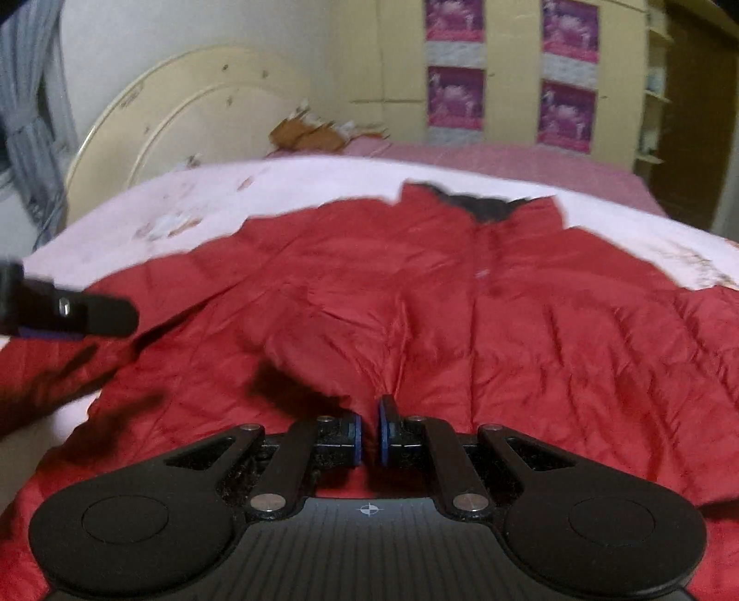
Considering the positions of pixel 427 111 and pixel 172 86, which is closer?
pixel 172 86

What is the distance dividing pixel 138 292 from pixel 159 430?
0.17 metres

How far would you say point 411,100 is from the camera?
190.5 cm

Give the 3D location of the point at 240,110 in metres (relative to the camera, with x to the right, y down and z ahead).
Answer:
(-0.570, -0.882, 1.186)

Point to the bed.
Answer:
(324, 185)

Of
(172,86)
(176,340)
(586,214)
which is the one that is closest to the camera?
(176,340)

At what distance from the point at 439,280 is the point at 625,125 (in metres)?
2.29

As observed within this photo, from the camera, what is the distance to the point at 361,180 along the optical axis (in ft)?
1.46

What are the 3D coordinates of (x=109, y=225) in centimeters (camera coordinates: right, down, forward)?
(-42.8, -15.1, 42.0)

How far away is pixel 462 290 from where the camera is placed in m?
0.19

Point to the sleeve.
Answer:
[324,356]

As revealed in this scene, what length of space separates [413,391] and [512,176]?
4.381 feet

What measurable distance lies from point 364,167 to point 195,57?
3.403 feet

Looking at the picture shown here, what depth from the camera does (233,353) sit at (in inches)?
6.67

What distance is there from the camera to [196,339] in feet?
0.59

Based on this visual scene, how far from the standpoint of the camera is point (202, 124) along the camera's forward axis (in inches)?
40.40

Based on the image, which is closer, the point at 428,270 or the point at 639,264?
the point at 428,270

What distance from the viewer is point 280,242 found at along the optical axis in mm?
302

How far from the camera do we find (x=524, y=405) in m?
0.14

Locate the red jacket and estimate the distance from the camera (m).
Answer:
[462, 296], 0.189 m
